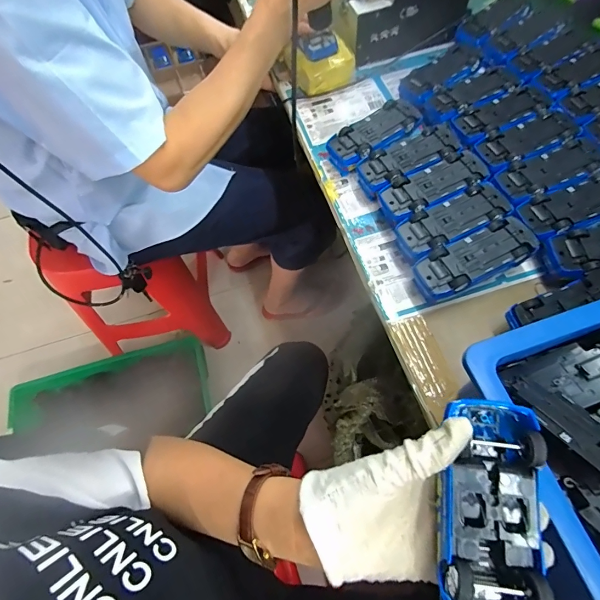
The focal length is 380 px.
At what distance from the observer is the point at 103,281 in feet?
2.703

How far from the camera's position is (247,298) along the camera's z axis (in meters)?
1.195

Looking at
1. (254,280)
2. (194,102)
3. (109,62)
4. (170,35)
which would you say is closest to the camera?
(109,62)

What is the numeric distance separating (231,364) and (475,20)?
99.7cm

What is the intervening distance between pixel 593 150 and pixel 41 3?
0.605 meters

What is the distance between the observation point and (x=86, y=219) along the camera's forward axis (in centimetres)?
60.4

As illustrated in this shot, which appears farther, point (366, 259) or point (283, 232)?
point (283, 232)

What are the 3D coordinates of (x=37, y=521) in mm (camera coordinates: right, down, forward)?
(-152, 129, 219)

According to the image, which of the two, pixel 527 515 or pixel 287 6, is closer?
pixel 527 515

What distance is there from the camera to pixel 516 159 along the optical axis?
461 mm

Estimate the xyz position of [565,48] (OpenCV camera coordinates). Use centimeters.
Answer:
(38.3, -36.2, 54.4)

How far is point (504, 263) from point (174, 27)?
2.225 ft

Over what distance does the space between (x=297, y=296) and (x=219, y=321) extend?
25.2 centimetres

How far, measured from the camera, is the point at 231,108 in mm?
470

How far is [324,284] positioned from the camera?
46.36 inches

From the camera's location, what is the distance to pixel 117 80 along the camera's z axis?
41.3cm

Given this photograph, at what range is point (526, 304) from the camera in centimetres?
37.8

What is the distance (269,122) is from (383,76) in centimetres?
40.2

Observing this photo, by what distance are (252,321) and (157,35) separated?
2.467 ft

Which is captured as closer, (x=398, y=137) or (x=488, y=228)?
(x=488, y=228)

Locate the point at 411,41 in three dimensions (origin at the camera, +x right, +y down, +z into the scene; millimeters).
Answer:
(178, -410, 601)

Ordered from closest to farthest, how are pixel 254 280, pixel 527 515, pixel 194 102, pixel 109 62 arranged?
pixel 527 515 < pixel 109 62 < pixel 194 102 < pixel 254 280

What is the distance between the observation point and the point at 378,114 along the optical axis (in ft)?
1.675
